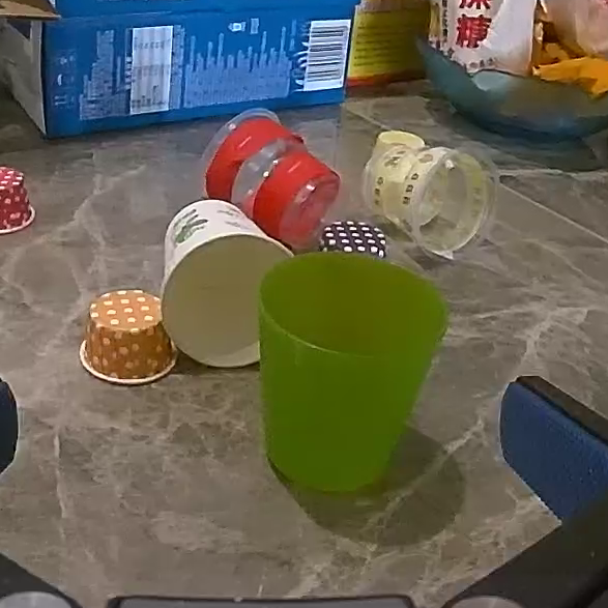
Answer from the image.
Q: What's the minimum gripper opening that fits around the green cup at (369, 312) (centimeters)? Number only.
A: 6.4
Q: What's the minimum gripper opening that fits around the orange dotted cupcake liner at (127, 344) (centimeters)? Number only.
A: 4.0
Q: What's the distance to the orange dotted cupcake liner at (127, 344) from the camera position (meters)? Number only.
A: 0.362
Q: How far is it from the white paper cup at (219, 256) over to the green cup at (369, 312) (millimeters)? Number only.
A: 82
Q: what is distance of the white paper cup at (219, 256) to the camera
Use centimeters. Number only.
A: 36.6
